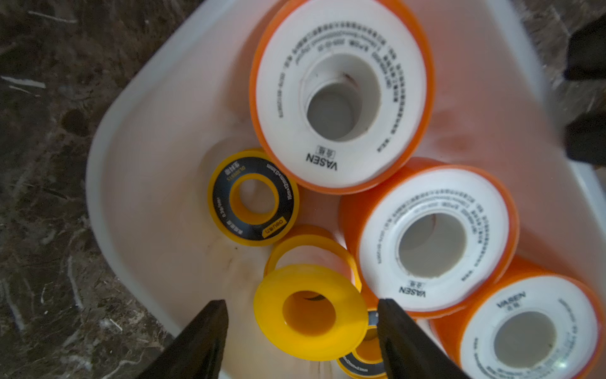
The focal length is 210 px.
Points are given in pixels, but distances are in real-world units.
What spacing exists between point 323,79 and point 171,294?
0.107 metres

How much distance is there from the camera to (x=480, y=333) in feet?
0.347

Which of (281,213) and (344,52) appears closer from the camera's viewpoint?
(344,52)

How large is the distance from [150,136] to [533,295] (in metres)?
0.185

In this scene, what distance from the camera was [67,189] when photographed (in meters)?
0.145

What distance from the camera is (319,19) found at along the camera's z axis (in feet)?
0.254

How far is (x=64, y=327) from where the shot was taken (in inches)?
6.55

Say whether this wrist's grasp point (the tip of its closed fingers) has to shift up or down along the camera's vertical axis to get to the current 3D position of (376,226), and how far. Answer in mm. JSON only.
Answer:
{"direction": "up", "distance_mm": 35}

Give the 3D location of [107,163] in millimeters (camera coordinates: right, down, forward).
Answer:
(-70, -9, 76)

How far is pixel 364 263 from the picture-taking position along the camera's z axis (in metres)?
0.097

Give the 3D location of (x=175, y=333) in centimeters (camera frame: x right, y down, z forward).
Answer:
(-5.2, 5.6, 8.8)

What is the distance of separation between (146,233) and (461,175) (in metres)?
0.134

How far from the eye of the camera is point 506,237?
0.096 m

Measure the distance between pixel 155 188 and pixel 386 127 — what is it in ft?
0.342

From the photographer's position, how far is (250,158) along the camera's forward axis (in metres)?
0.119

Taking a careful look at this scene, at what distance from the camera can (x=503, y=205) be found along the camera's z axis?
9.1 cm

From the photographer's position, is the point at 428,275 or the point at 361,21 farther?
the point at 428,275

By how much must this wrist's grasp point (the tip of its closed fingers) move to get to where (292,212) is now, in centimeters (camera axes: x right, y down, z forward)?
(-0.5, -3.7, 3.1)

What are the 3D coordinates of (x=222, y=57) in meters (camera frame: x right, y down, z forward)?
(-0.030, -0.047, 0.081)

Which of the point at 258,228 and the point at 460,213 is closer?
the point at 460,213

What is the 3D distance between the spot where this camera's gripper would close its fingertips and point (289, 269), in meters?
0.017

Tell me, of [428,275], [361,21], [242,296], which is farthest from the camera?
[242,296]

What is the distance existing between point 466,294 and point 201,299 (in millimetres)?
127

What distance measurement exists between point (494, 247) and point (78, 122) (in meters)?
0.245

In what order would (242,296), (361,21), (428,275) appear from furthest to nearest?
(242,296), (428,275), (361,21)

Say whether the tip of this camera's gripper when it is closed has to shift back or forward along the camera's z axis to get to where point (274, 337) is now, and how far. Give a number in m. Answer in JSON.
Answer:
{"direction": "forward", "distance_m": 0.018}

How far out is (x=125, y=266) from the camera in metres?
0.083
